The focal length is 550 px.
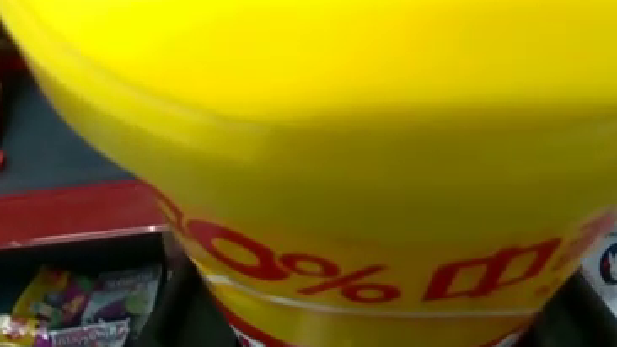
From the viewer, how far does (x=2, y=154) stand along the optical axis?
417 millimetres

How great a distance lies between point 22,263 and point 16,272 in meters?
0.02

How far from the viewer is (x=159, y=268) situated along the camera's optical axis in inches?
32.45

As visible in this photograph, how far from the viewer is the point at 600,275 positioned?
0.70 metres

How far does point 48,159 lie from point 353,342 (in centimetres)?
40.6

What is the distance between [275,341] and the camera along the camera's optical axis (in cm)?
6.7

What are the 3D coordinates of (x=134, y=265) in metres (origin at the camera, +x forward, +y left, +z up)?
(0.846, 0.268, -0.144)

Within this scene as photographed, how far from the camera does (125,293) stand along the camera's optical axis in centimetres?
80.3

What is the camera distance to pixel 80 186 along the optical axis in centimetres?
38.8

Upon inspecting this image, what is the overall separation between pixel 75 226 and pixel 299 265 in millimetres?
385

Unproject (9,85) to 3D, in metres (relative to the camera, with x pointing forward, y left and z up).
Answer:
(0.496, 0.264, 0.078)

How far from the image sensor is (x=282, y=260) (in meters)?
0.05

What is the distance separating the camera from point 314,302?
0.178ft

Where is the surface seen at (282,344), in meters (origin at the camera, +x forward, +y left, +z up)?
(0.067, 0.003, -0.021)

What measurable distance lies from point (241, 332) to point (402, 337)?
0.02m

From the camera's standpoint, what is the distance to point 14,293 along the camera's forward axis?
82.5cm
